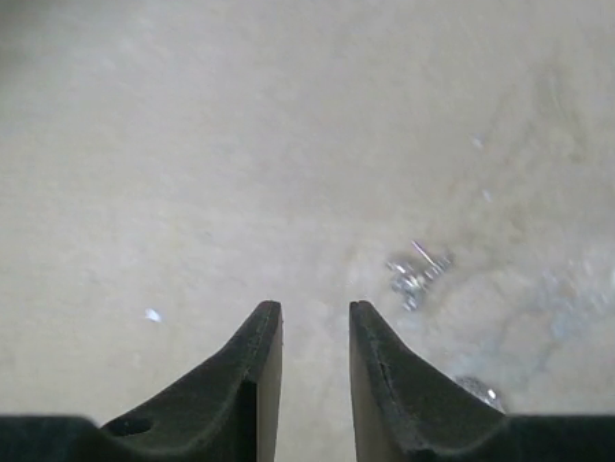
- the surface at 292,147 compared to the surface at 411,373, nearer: the surface at 411,373
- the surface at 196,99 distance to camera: 21.8 cm
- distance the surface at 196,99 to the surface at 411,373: 15.2 cm
